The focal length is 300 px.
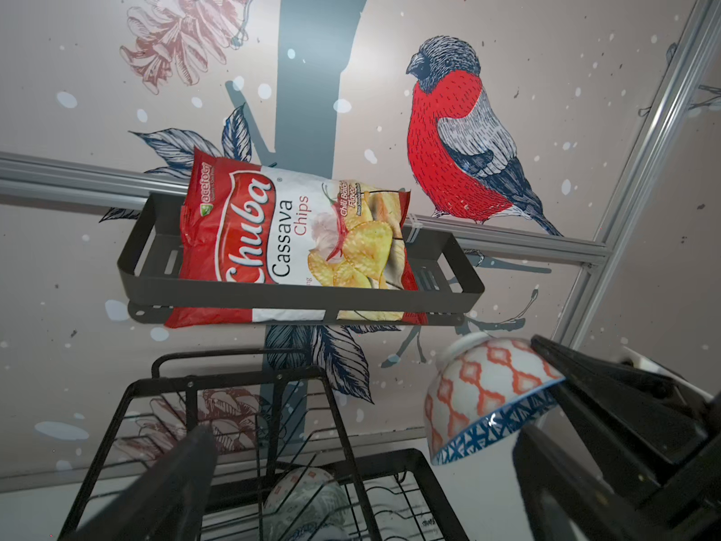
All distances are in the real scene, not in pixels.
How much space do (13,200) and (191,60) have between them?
25.5 centimetres

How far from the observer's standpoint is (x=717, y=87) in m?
0.49

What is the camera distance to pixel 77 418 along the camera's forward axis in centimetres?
46.7

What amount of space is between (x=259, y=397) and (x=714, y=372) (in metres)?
0.74

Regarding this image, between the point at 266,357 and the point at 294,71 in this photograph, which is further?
the point at 266,357

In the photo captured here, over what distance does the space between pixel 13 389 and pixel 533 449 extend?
2.088 ft

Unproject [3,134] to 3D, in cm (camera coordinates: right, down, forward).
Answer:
(-38.6, -13.8, 32.8)

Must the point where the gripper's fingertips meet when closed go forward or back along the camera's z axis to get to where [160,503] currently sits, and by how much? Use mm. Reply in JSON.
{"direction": "back", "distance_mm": 22}

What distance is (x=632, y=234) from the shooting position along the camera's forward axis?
1.949ft

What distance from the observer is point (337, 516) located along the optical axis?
0.39m

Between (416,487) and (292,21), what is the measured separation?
673mm

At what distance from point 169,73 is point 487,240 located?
493mm

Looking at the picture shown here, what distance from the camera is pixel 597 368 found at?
182mm

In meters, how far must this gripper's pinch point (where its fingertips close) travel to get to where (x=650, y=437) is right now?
0.15

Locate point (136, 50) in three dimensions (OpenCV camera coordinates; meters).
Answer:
(-0.252, -0.231, 0.338)

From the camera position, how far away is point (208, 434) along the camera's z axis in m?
0.10

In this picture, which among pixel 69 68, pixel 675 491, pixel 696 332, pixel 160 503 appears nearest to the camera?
pixel 160 503

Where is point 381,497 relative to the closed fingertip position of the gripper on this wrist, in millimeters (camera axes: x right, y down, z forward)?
(33, 290, 397)

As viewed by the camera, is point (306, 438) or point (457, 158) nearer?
point (457, 158)

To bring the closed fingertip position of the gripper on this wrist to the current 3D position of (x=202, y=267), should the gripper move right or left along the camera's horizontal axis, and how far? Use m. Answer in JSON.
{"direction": "left", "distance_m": 0.159}

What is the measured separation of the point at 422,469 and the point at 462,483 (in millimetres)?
109

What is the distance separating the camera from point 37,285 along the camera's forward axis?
0.39m

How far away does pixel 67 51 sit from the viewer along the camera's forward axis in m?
0.32

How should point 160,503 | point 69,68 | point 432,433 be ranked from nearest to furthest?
point 160,503
point 432,433
point 69,68

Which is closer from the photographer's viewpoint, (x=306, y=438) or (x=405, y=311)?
(x=405, y=311)

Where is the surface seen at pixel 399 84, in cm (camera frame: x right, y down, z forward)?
(5.6, -25.2, 43.3)

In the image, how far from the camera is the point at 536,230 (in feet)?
1.93
